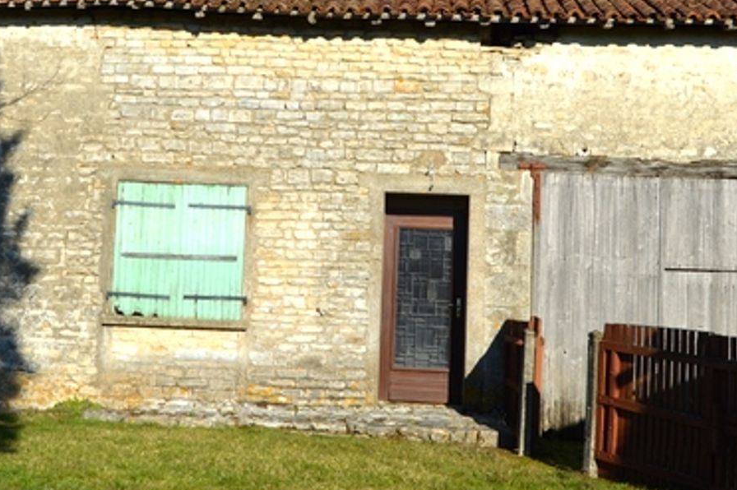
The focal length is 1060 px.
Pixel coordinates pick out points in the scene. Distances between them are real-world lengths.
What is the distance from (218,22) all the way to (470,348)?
4.13 meters

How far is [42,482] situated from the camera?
703cm

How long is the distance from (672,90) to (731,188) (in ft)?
3.69

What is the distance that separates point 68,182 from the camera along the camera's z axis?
10592 mm

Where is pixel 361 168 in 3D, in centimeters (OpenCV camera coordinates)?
(-7, -76, 1060)

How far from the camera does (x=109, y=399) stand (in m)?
10.6

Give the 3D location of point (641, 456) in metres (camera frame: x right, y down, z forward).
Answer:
(2.01, 1.55, 8.11)

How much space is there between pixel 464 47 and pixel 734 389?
4.73 metres

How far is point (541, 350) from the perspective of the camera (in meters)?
9.76

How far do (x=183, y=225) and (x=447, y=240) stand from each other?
267 centimetres

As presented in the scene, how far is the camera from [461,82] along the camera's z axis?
10.6m

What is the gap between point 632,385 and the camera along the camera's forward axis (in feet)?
27.2

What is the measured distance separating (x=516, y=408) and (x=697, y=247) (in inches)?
99.1

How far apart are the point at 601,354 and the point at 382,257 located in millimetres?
2770

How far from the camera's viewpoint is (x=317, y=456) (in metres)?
8.39

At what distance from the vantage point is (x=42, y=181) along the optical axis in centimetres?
1059

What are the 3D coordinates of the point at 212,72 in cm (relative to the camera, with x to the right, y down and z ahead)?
(-159, -175, 1066)

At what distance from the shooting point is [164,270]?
10.6m
